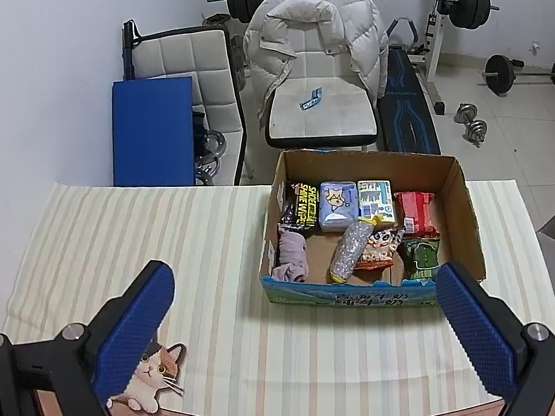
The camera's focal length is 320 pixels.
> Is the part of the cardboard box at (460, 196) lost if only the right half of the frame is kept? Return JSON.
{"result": "no"}
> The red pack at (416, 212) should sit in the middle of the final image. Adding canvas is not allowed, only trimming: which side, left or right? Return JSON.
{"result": "left"}
